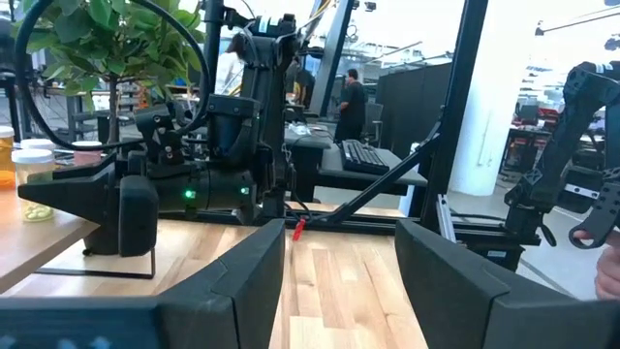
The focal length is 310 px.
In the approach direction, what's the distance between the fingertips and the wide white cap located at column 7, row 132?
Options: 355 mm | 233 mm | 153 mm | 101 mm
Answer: 233 mm
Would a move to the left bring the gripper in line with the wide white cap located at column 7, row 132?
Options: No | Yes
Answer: Yes
